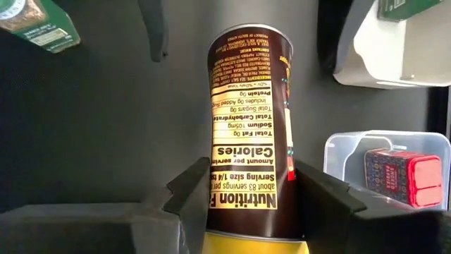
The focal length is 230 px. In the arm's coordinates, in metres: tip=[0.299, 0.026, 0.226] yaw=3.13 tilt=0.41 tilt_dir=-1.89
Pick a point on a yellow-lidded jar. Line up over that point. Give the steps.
Yellow-lidded jar: pixel (248, 121)
Going straight down, the gripper lands at: (252, 166)
Gap right in the image ≈ -0.003 m
Gap up in the image ≈ 0.021 m
Image right, in the arm's axes = (cos(yaw), sin(yaw)) = (cos(3.13), sin(3.13)) = (-1.000, 0.012)
Image up, in the arm's axes = (-sin(yaw), cos(yaw)) = (-0.012, -1.000)
Move = gap right * image right + gap up * image up = -0.003 * (-1.000, 0.012) + 0.021 * (-0.012, -1.000) = (0.003, -0.021) m
Goal = tip + move = (0.299, 0.026) + (0.003, -0.021) = (0.302, 0.005) m
Distance to move = sqrt(0.003^2 + (-0.021)^2) = 0.021 m
Lined up before the move (within 0.02 m)? 0.021 >= 0.02, so no
